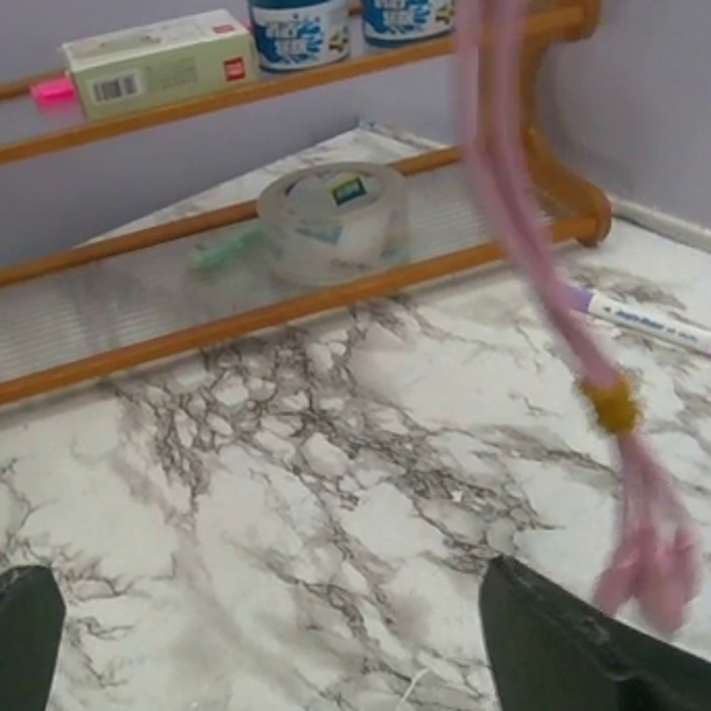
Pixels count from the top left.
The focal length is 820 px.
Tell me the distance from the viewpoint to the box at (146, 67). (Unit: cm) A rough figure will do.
49 centimetres
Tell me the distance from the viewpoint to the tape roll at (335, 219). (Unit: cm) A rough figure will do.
57 centimetres
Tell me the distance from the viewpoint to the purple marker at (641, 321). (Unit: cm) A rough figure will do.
53 centimetres
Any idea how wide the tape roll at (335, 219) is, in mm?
102 millimetres
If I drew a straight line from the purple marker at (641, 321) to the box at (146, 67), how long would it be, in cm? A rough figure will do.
35 centimetres
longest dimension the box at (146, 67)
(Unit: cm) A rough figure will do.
11 centimetres
